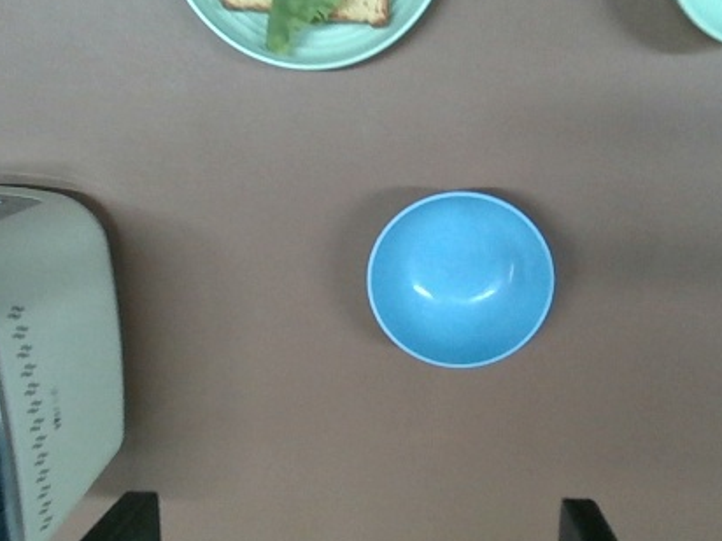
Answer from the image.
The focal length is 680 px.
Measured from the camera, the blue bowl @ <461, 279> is 54 centimetres away.
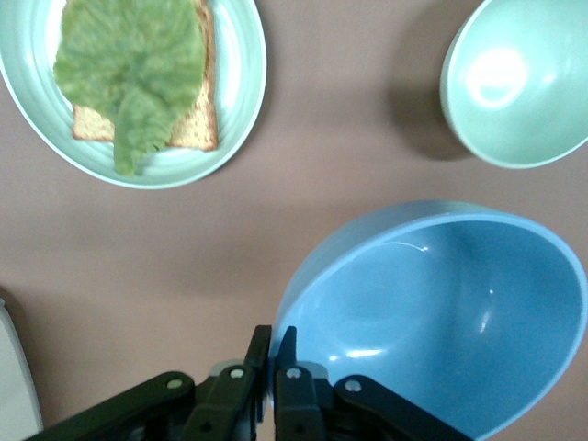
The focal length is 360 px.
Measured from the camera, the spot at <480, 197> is 35 centimetres away.
